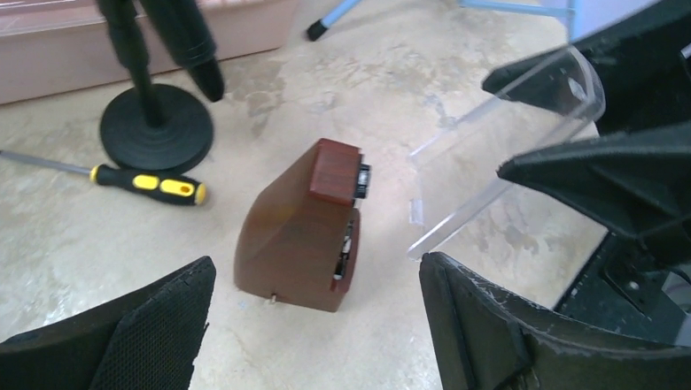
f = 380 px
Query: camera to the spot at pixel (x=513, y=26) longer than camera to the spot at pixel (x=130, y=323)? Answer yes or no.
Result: yes
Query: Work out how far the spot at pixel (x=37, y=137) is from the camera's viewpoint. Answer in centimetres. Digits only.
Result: 36.6
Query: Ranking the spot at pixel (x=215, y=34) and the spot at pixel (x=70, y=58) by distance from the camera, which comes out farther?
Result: spot at pixel (x=215, y=34)
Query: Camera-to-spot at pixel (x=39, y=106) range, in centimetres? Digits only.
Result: 37.8
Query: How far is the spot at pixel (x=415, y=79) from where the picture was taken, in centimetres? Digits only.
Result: 52.2
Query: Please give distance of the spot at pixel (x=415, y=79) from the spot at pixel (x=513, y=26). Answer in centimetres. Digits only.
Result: 23.6
